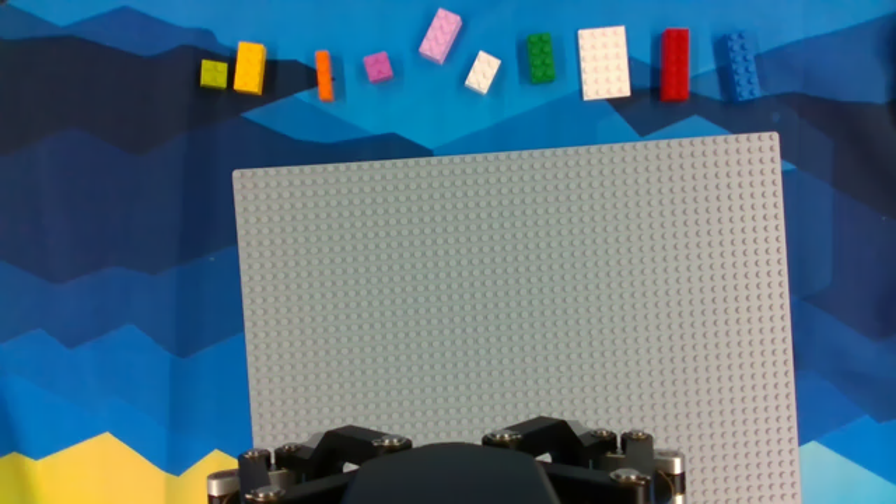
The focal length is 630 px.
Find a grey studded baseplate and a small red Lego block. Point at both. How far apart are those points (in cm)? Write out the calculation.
Grey studded baseplate: pixel (486, 291), depth: about 44.8 cm
Small red Lego block: pixel (676, 35), depth: about 44.1 cm
Difference in the image plane: about 22.2 cm
Depth difference = 44.8 - 44.1 = 0.7 cm
Distance = sqrt(difference in the image plane^2 + depth difference^2) = sqrt(22.2^2 + 0.7^2) = 22.2 cm
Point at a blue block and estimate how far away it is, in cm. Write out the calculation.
Position in the image: (742, 44)
Edge pixels: (739, 32), (749, 98)
Span in the image = sqrt((749 - 739)^2 + (98 - 32)^2) = 67 px
Real span: about 4.8 cm
Depth = focal length * real span / span in the image = 630 * 4.8 / 67 = 45.1 cm
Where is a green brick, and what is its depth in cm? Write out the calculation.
Position in the image: (539, 46)
Edge pixels: (537, 33), (544, 82)
Span in the image = sqrt((544 - 537)^2 + (82 - 33)^2) = 49 px
Real span: about 3.4 cm
Depth = focal length * real span / span in the image = 630 * 3.4 / 49 = 43.7 cm
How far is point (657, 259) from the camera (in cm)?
45.0
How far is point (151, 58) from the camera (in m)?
0.440
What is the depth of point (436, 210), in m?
0.446
